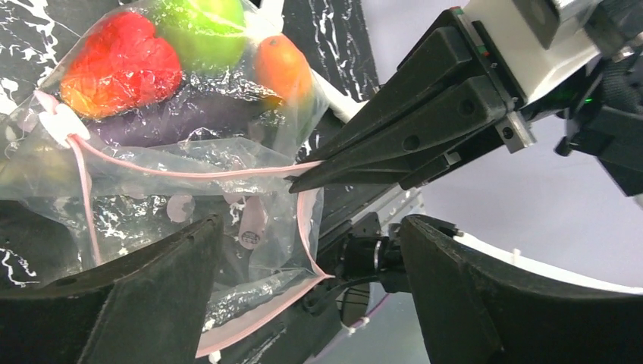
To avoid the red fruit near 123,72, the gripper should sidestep right.
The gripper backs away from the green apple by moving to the right.
